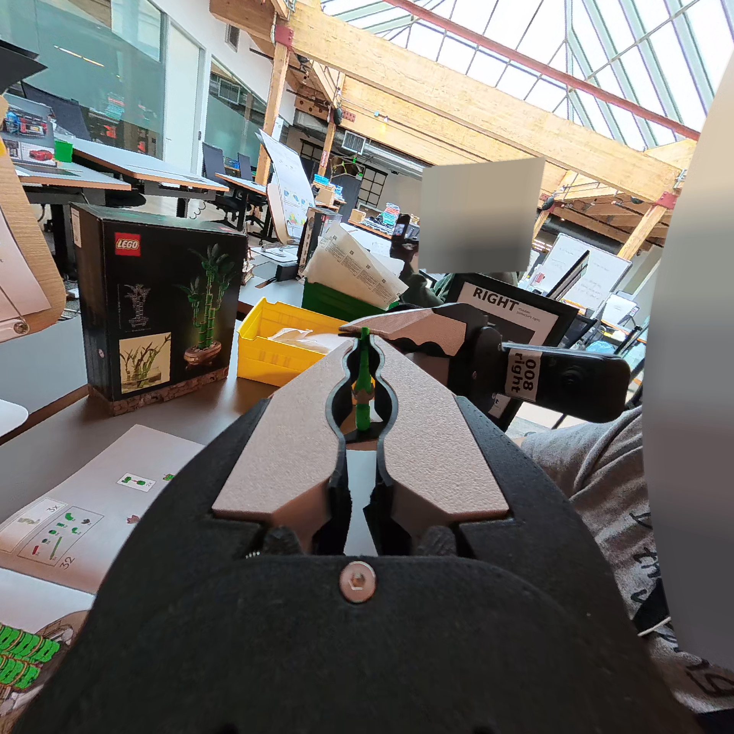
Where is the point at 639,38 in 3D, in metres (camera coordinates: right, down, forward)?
(4.115, -4.958, 4.653)

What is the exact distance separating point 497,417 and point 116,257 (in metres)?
0.742

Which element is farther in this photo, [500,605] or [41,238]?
[41,238]

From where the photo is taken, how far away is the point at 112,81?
13.195 ft

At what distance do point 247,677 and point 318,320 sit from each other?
737 mm

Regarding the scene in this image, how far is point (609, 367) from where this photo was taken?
19.0 cm

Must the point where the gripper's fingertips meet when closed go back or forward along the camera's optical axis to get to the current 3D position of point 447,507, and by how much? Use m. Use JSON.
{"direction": "back", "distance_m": 0.088}

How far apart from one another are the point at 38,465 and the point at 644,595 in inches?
24.37

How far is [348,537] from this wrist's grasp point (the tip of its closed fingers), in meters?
0.339

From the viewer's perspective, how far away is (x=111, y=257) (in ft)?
1.109

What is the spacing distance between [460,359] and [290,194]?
4.614 ft

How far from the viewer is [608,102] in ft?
16.068

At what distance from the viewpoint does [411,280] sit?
0.866 m

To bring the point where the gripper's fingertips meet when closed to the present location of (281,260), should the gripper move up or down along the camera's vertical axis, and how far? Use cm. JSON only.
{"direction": "up", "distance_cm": 46.0}

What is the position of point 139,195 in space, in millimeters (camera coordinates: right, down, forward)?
(-1863, -1400, 2520)

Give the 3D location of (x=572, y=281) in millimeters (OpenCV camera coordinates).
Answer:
(574, -240, 862)

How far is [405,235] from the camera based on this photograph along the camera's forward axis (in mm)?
1038

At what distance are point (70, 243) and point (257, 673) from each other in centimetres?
284.3

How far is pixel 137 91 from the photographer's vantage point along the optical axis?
4398mm

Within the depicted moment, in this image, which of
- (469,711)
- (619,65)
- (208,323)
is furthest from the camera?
(619,65)

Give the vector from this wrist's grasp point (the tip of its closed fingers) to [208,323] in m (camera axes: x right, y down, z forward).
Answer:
(-0.251, -0.054, 0.338)

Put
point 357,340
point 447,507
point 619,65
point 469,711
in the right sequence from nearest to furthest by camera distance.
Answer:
point 469,711, point 447,507, point 357,340, point 619,65

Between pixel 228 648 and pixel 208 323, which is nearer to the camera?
pixel 228 648

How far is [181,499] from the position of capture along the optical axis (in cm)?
6.7

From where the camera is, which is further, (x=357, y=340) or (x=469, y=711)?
(x=357, y=340)

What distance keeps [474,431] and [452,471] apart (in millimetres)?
16

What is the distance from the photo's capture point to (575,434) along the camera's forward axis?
395 millimetres
